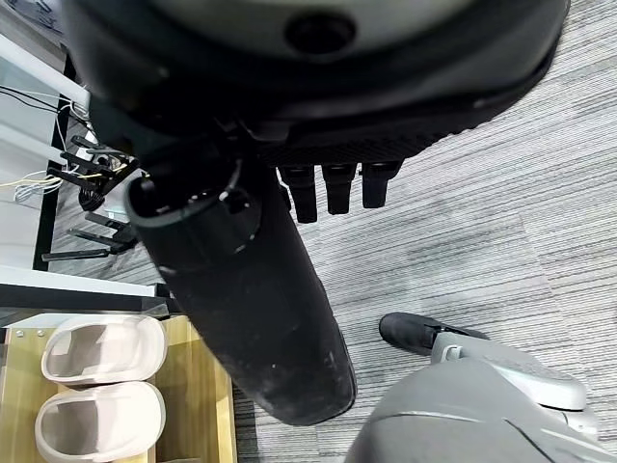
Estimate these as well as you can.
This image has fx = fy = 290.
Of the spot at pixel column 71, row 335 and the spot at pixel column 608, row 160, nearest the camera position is the spot at pixel column 71, row 335.
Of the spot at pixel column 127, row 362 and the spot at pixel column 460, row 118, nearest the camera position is the spot at pixel column 460, row 118.
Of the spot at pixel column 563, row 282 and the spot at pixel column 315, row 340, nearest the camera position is the spot at pixel column 315, row 340.
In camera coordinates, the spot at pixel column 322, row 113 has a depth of 60 mm.
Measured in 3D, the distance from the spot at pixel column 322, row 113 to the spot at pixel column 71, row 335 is 553 mm.
